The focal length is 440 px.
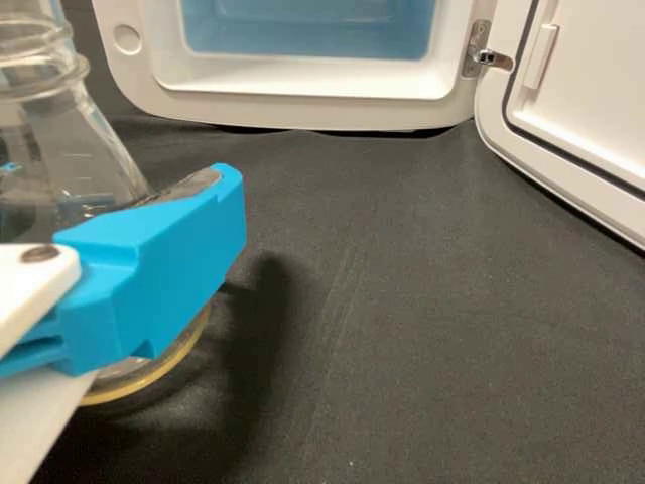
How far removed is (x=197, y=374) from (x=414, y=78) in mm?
285

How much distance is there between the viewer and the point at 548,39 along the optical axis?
244 mm

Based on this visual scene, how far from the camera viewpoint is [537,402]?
16.0 cm

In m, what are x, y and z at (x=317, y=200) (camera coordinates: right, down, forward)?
(0.000, -0.025, 0.259)

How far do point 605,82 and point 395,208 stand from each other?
0.401 feet

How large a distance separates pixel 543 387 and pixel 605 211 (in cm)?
12.0

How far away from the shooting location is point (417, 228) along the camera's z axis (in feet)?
0.79

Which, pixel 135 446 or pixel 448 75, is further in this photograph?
pixel 448 75

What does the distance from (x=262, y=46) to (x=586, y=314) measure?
339 mm

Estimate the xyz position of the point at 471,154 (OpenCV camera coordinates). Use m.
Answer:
(0.104, -0.060, 0.301)

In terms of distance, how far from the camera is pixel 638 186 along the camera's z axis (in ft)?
0.71

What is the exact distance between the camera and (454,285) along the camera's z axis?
0.20 metres

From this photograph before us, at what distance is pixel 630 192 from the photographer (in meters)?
0.22

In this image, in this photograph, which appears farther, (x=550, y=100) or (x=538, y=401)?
(x=550, y=100)

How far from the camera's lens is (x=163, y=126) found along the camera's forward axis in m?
0.33

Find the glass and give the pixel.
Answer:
(50, 151)

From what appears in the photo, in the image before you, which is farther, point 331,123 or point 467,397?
point 331,123

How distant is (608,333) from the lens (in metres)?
0.19
